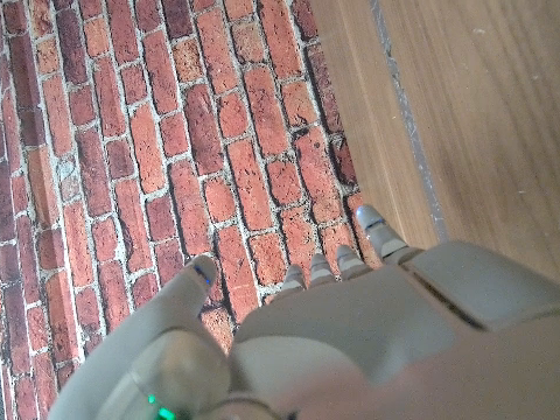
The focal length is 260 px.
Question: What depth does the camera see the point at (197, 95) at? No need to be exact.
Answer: 56cm.

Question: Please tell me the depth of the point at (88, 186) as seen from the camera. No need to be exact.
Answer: 57cm.

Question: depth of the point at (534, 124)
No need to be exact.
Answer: 13cm.

